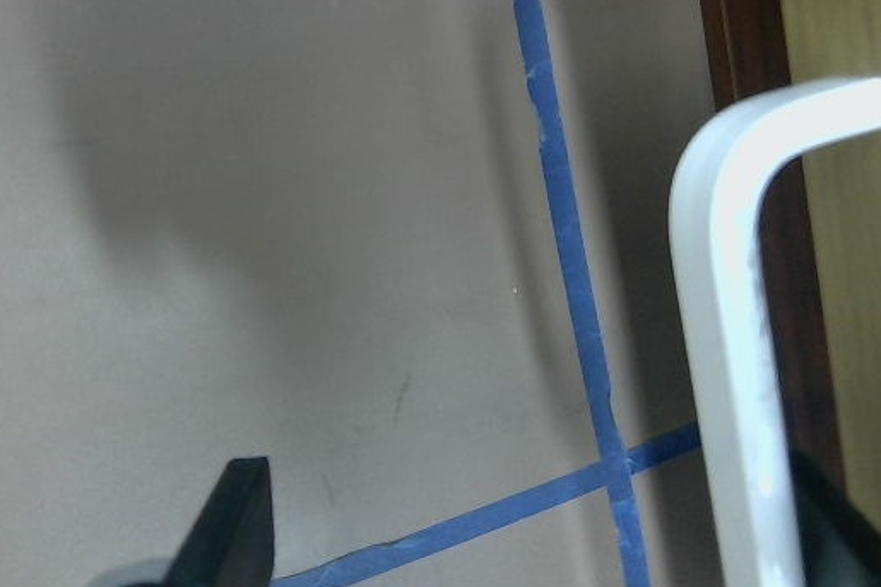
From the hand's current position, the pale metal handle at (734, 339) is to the right.
